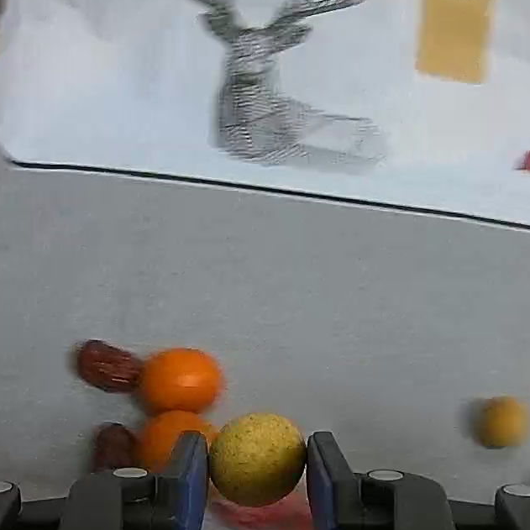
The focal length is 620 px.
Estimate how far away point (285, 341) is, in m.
0.341
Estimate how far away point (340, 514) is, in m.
0.102
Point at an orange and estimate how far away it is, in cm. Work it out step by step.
Position in the image: (178, 376)
Edge pixels: (139, 380), (223, 380)
Size in pixels = 223 - 139 = 84 px
Physical size: about 3.9 cm
Depth = focal length * physical size / size in pixels = 620 * 3.9 / 84 = 28.8 cm
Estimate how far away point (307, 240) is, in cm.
38.9
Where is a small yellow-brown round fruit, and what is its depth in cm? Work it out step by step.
Position in the image: (258, 455)
Edge pixels: (257, 413), (257, 506)
Size in pixels = 506 - 413 = 93 px
Physical size: about 2.3 cm
Depth = focal length * physical size / size in pixels = 620 * 2.3 / 93 = 15.3 cm
